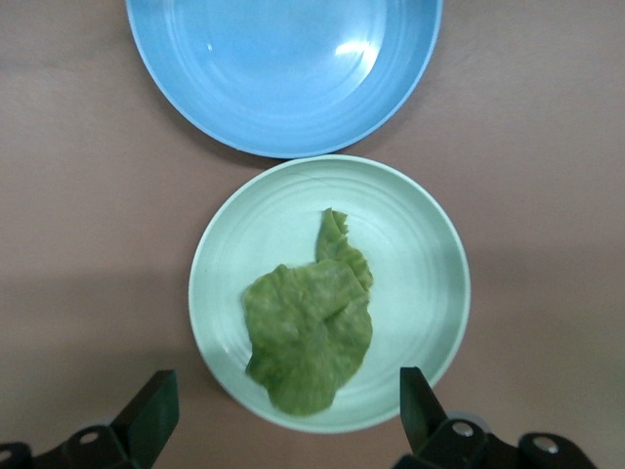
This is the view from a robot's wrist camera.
(1) How far do I need to slide sideways to line up with the mint plate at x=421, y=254?
(A) right: 90 millimeters (B) left: 90 millimeters
Solution: (A)
(2) Looking at the image, how far left or right of the fingertips is the lettuce, in millimeters?
Solution: Right: 9 millimeters
(3) Along the approach axis, how far is the lettuce ahead of the jaws?
(A) 64 millimeters (B) 102 millimeters
Solution: (B)
(4) how far is the mint plate off the gripper line vertically in the hand cam
(A) up: 33 millimeters (B) down: 33 millimeters
Solution: (A)
